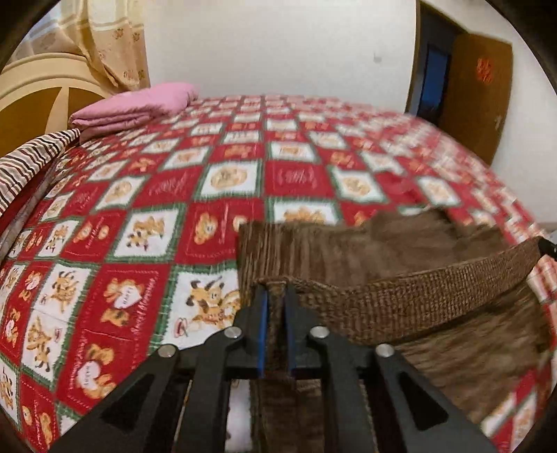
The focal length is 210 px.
Prompt: Is the surface at <212, 178> nearer than 53 centimeters to the camera or not?
Response: yes

Prompt: The surface at <450, 205> — depth?
Response: 26.8 centimeters

Prompt: does the surface at <257, 362> sit closer to the lens than the surface at <220, 254> does
Response: yes

Prompt: Compute the depth of the surface at <439, 306> in camera coordinates.
Response: 11.8 centimeters

Prompt: Could you estimate how far the surface at <330, 190> is from the camera?
Response: 27.4 centimeters

Prompt: In this picture, how far from the camera is the surface at <193, 246>?
Response: 19.9 centimeters

